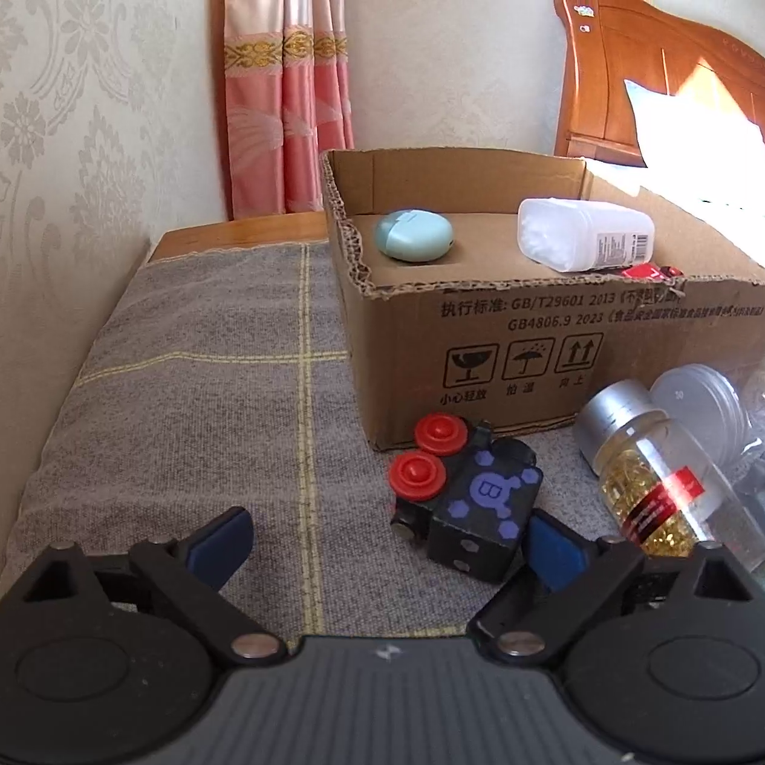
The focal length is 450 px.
> For a 3 cm opening, is the black cube toy narrow enough? Reply YES or NO.
NO
> how far the cardboard box at column 495, row 337 from the wooden headboard at column 586, row 132
Reply in plain English.
The straight-line distance between the cardboard box at column 495, row 337 and the wooden headboard at column 586, row 132 is 131.9 cm.
> Which lies at the greater depth: the white bottle at column 569, row 236 or the cardboard box? Reply in plain English.
Of the white bottle at column 569, row 236 and the cardboard box, the more remote from the camera is the white bottle.
